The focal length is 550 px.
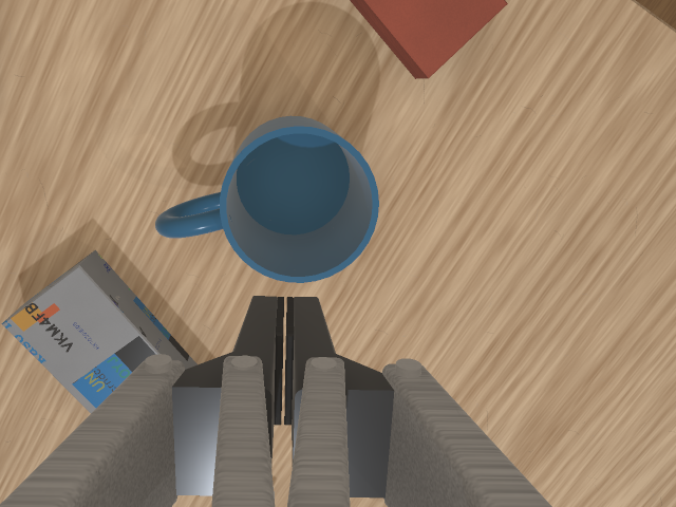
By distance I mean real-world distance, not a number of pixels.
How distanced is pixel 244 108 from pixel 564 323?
0.240 meters

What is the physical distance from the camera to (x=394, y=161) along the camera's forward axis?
320 mm

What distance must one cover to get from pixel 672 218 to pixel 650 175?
0.032 meters

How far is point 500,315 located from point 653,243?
10.2 centimetres

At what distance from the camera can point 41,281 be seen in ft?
1.036

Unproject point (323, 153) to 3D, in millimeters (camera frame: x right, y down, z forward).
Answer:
(-8, -56, 310)

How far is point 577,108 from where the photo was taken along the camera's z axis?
32.3 cm

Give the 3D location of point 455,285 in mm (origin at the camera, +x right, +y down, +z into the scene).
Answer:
(72, 20, 347)

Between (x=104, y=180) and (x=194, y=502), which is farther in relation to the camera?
(x=194, y=502)

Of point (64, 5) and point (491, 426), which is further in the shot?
point (491, 426)

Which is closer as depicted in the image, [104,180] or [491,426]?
[104,180]

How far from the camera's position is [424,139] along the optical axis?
1.044 ft

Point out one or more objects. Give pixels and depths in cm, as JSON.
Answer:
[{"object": "mug", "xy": [287, 203], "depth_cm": 31.5}, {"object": "box", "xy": [91, 331], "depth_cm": 29.7}]

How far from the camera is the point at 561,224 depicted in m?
0.343

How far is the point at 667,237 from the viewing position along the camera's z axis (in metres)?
0.354

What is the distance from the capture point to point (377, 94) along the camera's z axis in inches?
12.11

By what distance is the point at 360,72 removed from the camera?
303mm

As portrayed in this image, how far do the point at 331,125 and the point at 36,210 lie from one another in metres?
0.174
